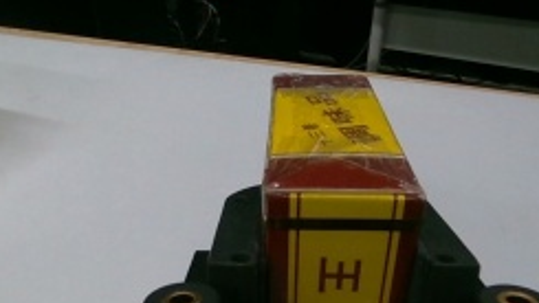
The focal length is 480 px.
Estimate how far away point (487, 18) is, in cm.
149.9
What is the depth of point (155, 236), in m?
0.256
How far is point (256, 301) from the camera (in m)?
0.076
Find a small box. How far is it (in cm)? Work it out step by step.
Pixel: (344, 203)
Edge pixels: (271, 273), (410, 273)
Size in pixels = 410 − 271 = 139 px
Actual size ≈ 2.4 cm
Depth = focal length × actual size ÷ size in pixels = 480 × 2.4 ÷ 139 = 8.3 cm
